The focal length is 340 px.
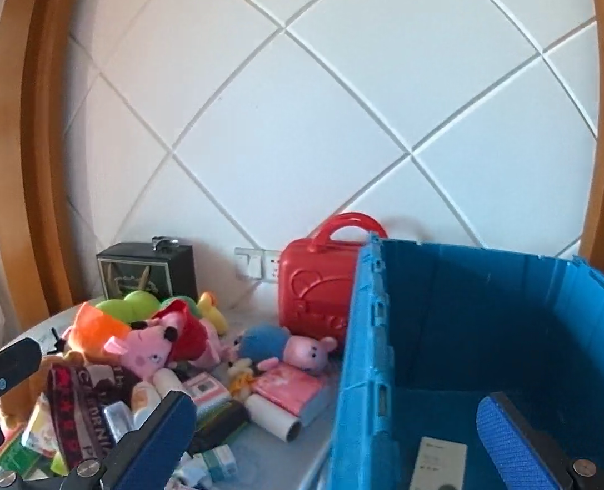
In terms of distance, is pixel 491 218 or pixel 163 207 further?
pixel 163 207

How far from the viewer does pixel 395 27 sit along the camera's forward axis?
2.068 ft

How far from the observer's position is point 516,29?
55.1cm

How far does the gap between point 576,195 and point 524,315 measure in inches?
14.34

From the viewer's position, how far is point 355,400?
20.0cm

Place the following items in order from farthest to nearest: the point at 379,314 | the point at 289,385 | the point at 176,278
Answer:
the point at 176,278, the point at 289,385, the point at 379,314

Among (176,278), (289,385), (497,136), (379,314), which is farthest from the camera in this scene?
(176,278)

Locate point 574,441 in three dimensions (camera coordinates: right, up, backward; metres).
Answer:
(0.418, -0.290, -0.334)

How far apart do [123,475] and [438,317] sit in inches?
22.48

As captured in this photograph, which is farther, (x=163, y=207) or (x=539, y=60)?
(x=163, y=207)

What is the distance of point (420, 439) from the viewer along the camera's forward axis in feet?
1.533

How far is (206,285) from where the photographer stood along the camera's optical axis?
0.926 metres

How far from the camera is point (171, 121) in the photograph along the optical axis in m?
0.817

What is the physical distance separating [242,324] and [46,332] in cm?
60.5

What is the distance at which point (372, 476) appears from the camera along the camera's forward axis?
5.06 inches

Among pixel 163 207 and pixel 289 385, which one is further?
pixel 163 207

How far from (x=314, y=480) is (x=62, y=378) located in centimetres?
39.9

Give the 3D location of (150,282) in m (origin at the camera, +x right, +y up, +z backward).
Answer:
(-0.394, -0.085, -0.827)

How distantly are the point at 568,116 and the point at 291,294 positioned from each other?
2.476 feet

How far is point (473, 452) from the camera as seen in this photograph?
0.424 metres

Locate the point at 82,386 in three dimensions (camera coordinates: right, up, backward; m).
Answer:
(-0.337, -0.194, -0.404)

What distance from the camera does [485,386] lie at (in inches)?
22.10

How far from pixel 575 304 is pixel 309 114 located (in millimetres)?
661
